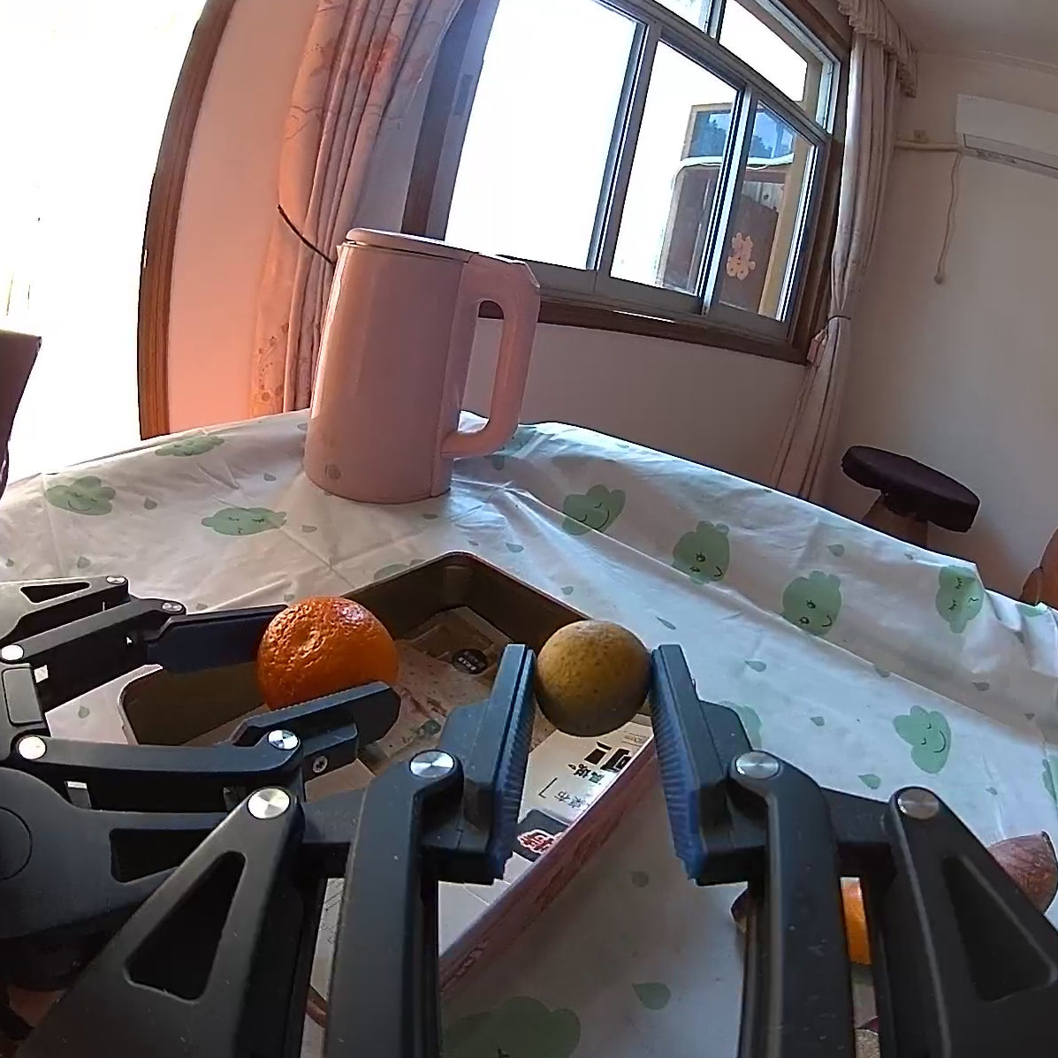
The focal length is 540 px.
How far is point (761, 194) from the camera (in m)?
1.78
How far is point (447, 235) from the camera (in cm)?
112.8
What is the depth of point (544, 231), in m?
1.30
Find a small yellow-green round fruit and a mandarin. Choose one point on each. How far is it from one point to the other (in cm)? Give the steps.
Small yellow-green round fruit: pixel (592, 667), depth ~ 10.9 cm
Mandarin: pixel (317, 647), depth ~ 14.1 cm
Offset in the image plane ~ 8.0 cm
Depth offset = 14.1 - 10.9 = 3.2 cm
Total distance = sqrt(offset in the image plane**2 + depth offset**2) = sqrt(8.0**2 + 3.2**2) = 8.6 cm
